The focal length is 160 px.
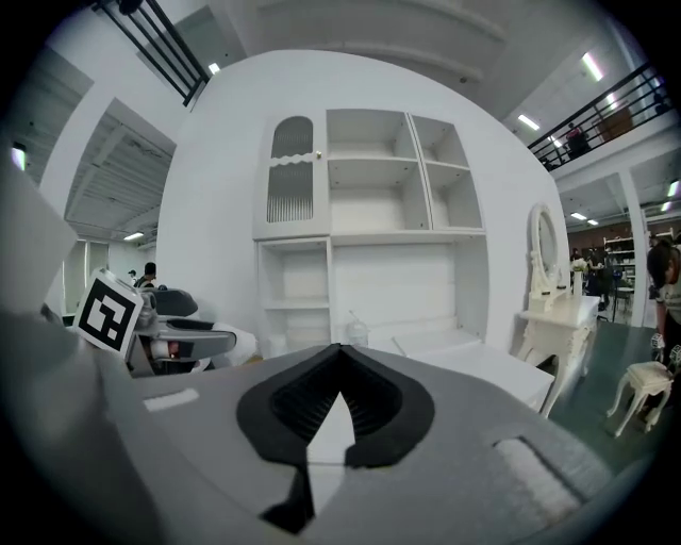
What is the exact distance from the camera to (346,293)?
2.637ft

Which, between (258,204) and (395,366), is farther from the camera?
(258,204)

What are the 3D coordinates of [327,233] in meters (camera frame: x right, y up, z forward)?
(-0.047, 0.120, 0.552)

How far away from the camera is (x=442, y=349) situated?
0.578 metres

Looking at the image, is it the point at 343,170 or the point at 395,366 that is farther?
the point at 343,170

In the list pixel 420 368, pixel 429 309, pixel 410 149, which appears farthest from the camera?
pixel 429 309

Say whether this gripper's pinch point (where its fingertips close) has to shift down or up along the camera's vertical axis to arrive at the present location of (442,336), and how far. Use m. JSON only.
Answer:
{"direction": "down", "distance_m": 0.294}

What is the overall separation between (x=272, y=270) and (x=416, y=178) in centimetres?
74.7

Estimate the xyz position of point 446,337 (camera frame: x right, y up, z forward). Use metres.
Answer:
(0.522, -0.347, 0.674)

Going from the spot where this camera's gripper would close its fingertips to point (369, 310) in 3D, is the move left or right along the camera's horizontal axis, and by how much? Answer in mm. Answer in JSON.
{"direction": "right", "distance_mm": 155}

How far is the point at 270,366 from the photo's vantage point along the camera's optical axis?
0.243 feet

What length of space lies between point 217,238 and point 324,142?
78.6 cm

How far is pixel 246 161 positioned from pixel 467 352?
154.9cm

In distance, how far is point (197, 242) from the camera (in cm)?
81.2

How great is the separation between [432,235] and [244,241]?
936 millimetres

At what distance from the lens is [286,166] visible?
556 millimetres

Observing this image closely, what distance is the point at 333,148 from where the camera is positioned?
0.803 meters

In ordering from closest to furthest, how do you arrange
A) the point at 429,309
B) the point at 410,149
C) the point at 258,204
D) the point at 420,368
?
the point at 420,368 → the point at 258,204 → the point at 410,149 → the point at 429,309

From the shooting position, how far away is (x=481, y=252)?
596mm

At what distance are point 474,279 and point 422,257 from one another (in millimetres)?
283

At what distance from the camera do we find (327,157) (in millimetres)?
555

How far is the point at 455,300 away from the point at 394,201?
65.5cm

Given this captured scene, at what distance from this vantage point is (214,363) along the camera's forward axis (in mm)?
764

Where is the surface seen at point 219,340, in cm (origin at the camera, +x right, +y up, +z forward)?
(-14.4, -8.6, 15.5)

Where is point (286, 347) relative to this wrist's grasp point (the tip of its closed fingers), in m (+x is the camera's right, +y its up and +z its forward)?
(-0.184, -0.230, 0.414)

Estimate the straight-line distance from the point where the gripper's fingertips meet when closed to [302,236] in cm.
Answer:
49.9

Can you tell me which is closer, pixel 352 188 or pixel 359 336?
pixel 359 336
